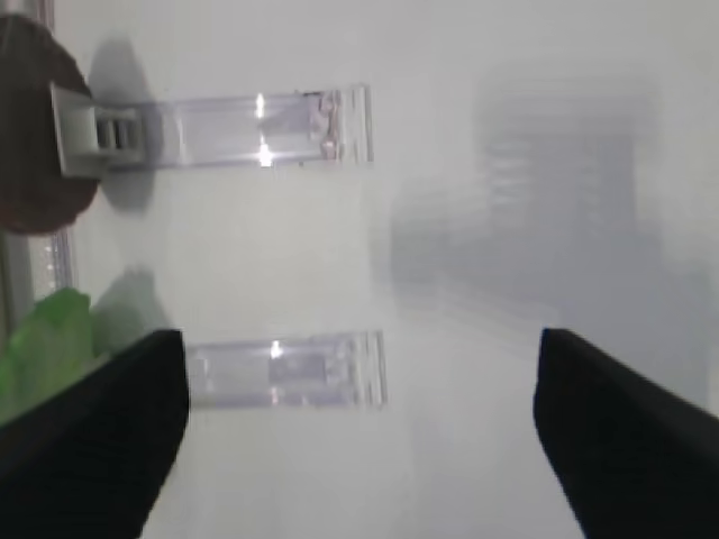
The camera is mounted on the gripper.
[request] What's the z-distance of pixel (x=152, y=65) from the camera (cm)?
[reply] About 28.2 cm
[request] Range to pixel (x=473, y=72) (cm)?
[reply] About 27.1 cm
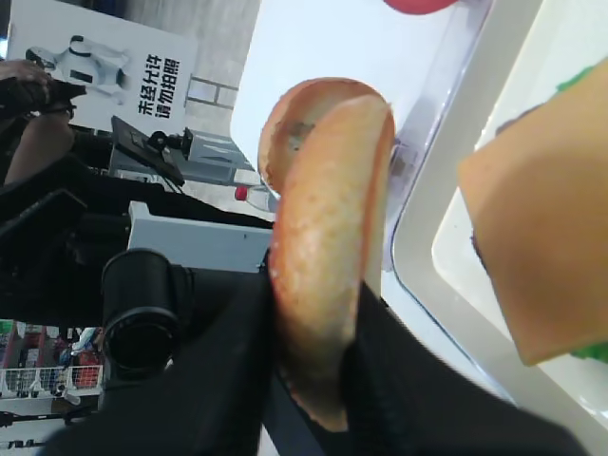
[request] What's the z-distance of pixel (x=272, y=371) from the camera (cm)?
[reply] About 11.2 cm
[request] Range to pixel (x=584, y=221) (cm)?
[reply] About 16.1 cm
